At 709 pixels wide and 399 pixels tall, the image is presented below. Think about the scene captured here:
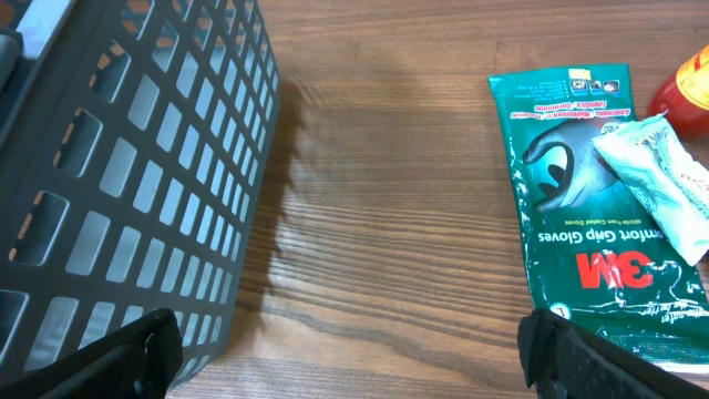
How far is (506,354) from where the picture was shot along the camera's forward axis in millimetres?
305

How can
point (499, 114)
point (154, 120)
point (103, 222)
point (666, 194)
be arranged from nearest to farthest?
point (103, 222), point (154, 120), point (666, 194), point (499, 114)

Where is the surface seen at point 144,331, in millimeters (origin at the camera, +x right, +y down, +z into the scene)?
(-48, 30, 80)

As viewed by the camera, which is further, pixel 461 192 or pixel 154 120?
pixel 461 192

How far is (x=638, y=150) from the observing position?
1.002 feet

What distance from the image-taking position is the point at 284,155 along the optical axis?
0.409 meters

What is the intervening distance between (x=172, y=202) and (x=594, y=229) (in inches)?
13.27

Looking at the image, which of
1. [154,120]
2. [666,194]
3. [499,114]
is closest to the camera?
[154,120]

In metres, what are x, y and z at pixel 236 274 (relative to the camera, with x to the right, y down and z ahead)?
(-0.110, 0.068, 0.330)

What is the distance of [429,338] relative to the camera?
1.046 ft

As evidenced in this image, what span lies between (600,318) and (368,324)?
0.638 feet

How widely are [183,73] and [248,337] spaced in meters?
0.244

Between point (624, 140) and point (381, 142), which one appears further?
point (381, 142)

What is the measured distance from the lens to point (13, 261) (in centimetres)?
12.3

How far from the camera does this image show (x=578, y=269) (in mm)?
306

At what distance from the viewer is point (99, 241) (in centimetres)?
16.0

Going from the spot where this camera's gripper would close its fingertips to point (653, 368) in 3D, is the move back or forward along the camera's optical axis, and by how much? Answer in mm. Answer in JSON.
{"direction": "back", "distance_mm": 32}

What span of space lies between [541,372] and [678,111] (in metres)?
0.359

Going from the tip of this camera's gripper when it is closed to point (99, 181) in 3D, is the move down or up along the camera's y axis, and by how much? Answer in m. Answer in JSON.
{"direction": "up", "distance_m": 0.042}

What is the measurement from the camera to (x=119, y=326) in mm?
177

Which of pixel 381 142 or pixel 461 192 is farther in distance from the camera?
pixel 381 142

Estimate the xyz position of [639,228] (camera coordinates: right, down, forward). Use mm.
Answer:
(247, 25, 310)

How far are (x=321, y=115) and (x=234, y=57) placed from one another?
0.157m

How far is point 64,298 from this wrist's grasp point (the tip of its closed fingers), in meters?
0.129

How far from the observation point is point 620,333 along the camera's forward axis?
0.286 metres

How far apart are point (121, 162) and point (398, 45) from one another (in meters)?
0.363

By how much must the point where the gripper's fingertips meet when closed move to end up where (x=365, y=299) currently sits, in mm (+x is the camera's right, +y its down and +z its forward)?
(9, 60, 244)
